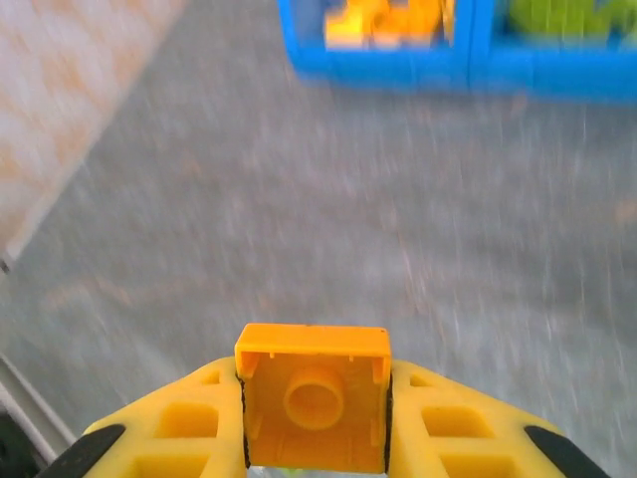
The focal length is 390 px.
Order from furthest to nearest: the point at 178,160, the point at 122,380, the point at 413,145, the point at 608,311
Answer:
the point at 178,160, the point at 122,380, the point at 413,145, the point at 608,311

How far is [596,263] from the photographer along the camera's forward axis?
0.253m

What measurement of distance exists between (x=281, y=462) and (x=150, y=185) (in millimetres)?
399

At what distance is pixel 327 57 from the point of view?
12.63 inches

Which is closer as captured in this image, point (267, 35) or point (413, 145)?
point (413, 145)

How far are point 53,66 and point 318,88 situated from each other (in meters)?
0.362

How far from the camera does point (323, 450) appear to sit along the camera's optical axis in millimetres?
82

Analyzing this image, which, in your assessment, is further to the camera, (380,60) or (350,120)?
(350,120)

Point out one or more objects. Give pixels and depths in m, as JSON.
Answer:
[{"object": "held orange brick", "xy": [313, 408], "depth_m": 0.082}]

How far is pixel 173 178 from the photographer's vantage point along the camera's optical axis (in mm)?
414

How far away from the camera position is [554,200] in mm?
275

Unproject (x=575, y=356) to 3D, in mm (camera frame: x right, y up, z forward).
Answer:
(158, -75, 240)

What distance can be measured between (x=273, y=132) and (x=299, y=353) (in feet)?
1.102

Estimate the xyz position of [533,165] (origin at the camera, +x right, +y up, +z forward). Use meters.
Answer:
(0.158, 0.052, 0.289)

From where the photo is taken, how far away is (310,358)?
0.079m

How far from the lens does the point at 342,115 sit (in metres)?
0.365

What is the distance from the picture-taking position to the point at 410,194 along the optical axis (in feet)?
1.033

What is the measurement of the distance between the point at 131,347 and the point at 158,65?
0.348 meters
